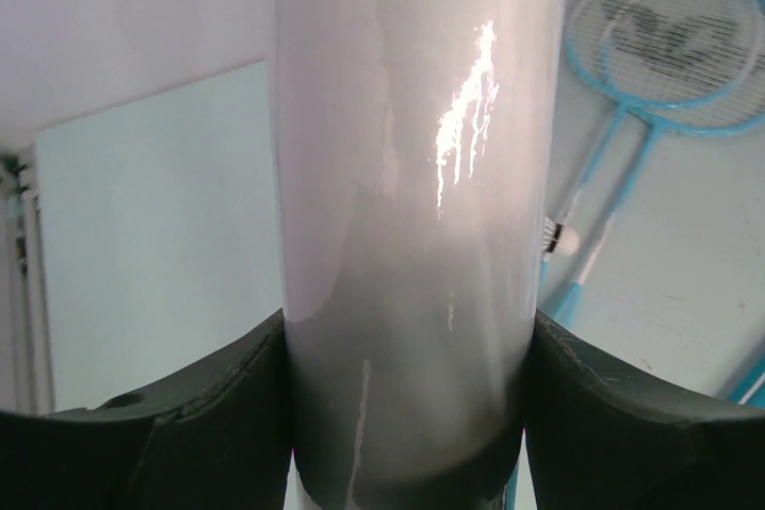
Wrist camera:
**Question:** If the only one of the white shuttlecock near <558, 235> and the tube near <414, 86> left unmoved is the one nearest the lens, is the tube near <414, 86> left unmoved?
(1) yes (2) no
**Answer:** (1)

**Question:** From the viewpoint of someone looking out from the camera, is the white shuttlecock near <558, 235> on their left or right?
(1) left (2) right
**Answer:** (2)

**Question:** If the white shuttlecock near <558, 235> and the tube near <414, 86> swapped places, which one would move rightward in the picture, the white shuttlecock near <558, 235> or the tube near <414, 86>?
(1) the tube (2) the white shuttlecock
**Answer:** (1)

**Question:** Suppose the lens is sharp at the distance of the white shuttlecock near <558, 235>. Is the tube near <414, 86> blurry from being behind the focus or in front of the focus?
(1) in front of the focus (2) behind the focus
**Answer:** (1)

